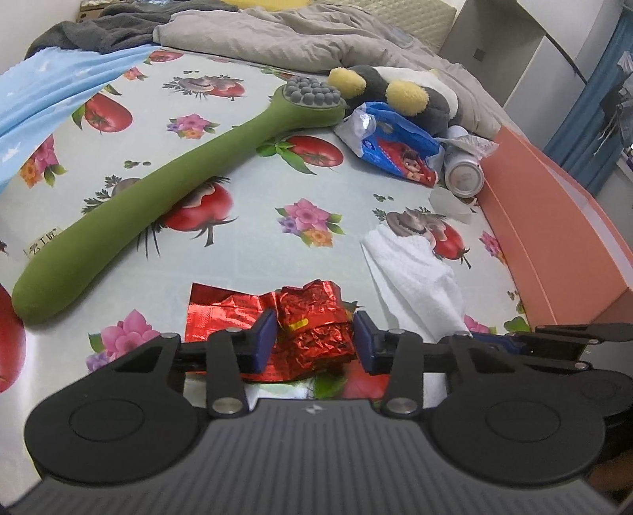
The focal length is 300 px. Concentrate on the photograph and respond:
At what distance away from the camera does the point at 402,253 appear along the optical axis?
0.776 feet

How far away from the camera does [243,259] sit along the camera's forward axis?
199 millimetres

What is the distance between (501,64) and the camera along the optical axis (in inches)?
60.50

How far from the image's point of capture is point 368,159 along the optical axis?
329 mm

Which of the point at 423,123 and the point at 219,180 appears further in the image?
the point at 423,123

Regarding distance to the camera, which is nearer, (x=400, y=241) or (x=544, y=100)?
(x=400, y=241)

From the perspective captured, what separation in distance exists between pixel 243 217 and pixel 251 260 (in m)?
0.042

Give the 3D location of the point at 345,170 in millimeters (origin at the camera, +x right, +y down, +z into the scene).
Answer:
(34, -87, 325)

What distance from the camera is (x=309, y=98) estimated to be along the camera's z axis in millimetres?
335

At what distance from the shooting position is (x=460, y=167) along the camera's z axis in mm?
374

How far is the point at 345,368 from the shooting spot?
168 mm

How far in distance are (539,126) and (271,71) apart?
232.9cm

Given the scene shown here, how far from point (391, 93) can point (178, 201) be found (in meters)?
0.297

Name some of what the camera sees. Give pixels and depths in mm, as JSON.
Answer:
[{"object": "crumpled red foil packet", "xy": [312, 329], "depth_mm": 153}, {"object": "patterned cloth", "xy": [253, 185], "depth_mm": 257}]

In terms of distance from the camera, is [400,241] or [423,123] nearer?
[400,241]

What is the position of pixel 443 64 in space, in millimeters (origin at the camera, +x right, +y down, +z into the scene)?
(549, -790, 1012)

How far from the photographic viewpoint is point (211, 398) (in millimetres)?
62

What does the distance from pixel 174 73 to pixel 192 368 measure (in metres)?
0.459
